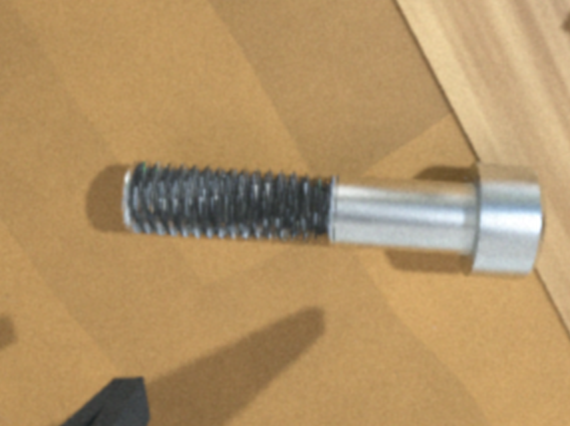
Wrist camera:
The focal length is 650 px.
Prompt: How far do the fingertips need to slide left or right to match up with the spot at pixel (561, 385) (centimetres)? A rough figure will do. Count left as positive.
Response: -6

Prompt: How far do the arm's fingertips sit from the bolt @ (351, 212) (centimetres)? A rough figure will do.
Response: 6

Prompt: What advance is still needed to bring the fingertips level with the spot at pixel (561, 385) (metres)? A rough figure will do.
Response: 0.09

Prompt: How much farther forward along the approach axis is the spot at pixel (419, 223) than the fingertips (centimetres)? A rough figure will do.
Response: 6

